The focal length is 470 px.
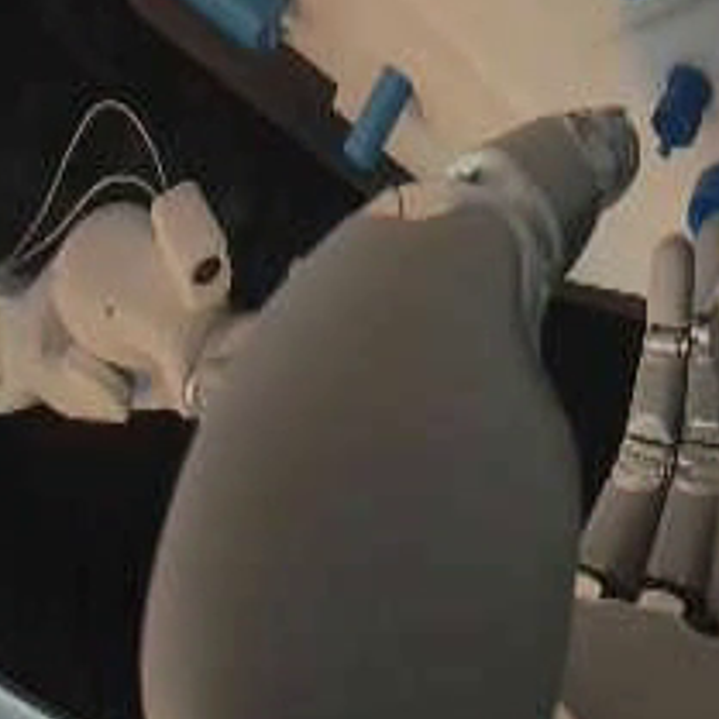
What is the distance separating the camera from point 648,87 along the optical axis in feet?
0.338

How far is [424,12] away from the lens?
0.151m

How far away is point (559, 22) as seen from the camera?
0.108 metres

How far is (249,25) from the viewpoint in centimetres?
21.4

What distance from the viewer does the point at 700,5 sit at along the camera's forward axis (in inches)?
2.70

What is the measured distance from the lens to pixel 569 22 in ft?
0.344

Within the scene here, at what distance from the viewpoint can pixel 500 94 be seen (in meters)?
0.164
